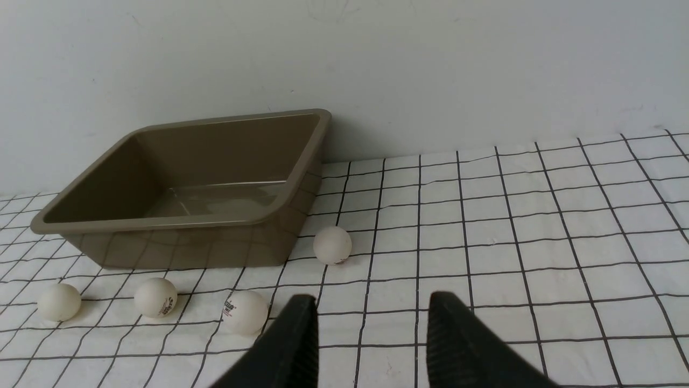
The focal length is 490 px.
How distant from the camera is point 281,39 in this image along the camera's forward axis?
58.7 centimetres

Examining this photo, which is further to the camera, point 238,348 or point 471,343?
point 238,348

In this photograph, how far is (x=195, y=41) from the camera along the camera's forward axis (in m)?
0.607

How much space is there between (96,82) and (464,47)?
1.609ft

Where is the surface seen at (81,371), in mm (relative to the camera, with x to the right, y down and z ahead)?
(-256, 157, 459)

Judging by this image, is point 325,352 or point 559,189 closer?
point 325,352

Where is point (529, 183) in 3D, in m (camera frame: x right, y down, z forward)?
(0.195, -0.022, 0.549)

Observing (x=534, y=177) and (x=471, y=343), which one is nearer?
(x=471, y=343)

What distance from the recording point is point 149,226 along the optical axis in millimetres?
479

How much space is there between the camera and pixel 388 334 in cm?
41.8

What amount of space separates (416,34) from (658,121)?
30.1 cm

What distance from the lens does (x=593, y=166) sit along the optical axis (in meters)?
0.549

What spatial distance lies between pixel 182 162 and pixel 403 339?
1.419ft

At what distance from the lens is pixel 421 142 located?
2.102 ft

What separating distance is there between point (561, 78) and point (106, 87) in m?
0.586

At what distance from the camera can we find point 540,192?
0.532m

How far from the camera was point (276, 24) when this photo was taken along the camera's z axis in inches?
22.70

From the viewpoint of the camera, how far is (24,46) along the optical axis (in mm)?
656

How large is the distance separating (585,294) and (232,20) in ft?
1.577

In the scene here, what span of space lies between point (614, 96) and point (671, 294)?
0.264 metres

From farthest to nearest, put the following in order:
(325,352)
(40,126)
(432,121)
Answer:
(40,126) > (432,121) > (325,352)

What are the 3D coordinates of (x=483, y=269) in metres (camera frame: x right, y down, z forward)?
(0.120, 0.063, 0.457)

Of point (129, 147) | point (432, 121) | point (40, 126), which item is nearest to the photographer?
point (432, 121)
